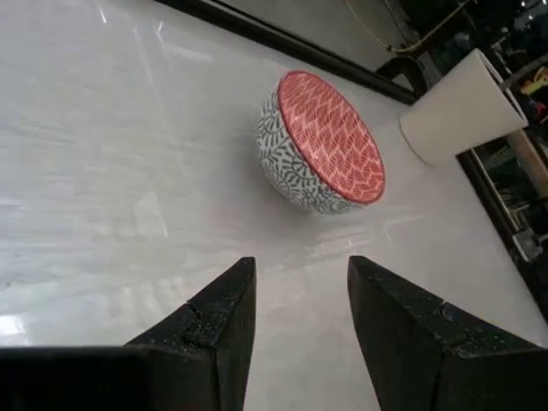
The z-distance from the camera to the pink-red bowl seen at (322, 143) is 34.5cm.
In camera coordinates, the point at (170, 226) has a depth of 22.3cm.
Checking the point at (529, 276) against the point at (348, 160), the farther from the camera turns out to be the point at (529, 276).
The point at (279, 104) sits 25.2cm from the camera.
Relative to the camera, the point at (433, 38) is deeper than the point at (16, 137) by 337.1cm.
The segment joining the point at (279, 104) and the pink-red bowl seen at (322, 143) has a length of 10.3cm.
